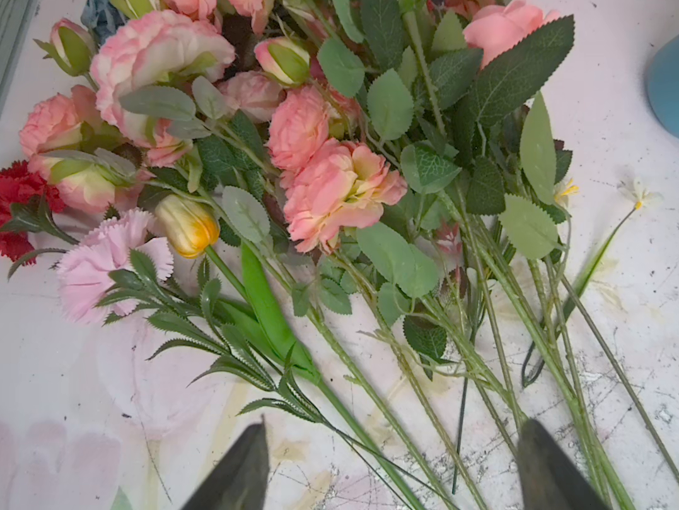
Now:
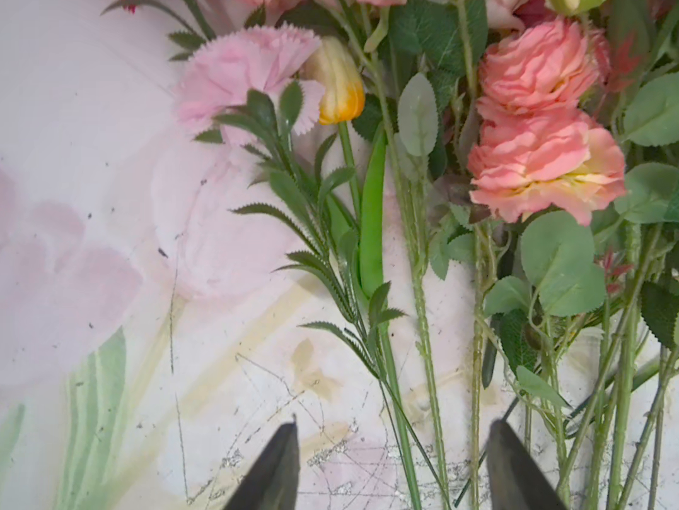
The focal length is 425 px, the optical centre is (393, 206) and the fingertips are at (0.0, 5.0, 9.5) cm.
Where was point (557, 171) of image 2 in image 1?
[331, 200]
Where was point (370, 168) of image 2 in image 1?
[243, 266]
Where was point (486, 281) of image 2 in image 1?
[372, 298]
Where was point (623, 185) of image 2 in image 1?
[396, 175]
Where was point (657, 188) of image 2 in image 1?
[422, 162]
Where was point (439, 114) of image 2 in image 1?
[261, 202]
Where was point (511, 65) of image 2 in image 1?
[274, 145]
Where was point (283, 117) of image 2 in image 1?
[143, 276]
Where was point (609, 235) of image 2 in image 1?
[436, 208]
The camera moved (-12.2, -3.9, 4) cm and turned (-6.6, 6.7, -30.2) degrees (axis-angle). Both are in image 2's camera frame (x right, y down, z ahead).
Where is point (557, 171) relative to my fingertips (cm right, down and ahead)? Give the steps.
Same point in image 1: (331, 200)
Lens distortion: small
With the camera's turn undone = (331, 200) rotated by (6.6, -6.7, 30.2) degrees = (305, 108)
Shift in x = 305 - 557 = -252 px
Pixels from centre = 305 - 393 = -88 px
Depth = (focal length * move right - pixels from centre * move ahead) / shift = (425 * (-12.2) - (-88) * 4) / (-252) = (-5185 - (-352)) / (-252) = -4833 / (-252) = 19.2 cm
Right of the camera = (x - centre x) * depth / focal length = (557 - 393) * 19.2 / 425 = 7.4 cm
Down from the camera = (y - centre y) * depth / focal length = (171 - 206) * 19.2 / 425 = -1.6 cm
Offset = (right, down, depth) - fingertips = (7.4, -1.6, 19.2) - (0.0, 5.0, 9.5) = (7.4, -6.6, 9.7) cm
Between the fingers? no
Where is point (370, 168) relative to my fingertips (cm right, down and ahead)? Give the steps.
Same point in image 1: (243, 266)
Lens distortion: small
With the camera's turn undone = (243, 266) rotated by (6.6, -6.7, 30.2) degrees = (189, 120)
Shift in x = 189 - 370 = -181 px
Pixels from centre = 189 - 393 = -204 px
Depth = (focal length * move right - pixels from centre * move ahead) / shift = (425 * (-12.2) - (-204) * 4) / (-181) = (-5185 - (-816)) / (-181) = -4369 / (-181) = 24.1 cm
Right of the camera: about -1.3 cm
Down from the camera: about -2.0 cm
Offset = (right, down, depth) - fingertips = (-1.3, -2.0, 24.1) - (0.0, 5.0, 9.5) = (-1.3, -7.0, 14.6) cm
Between the fingers? no
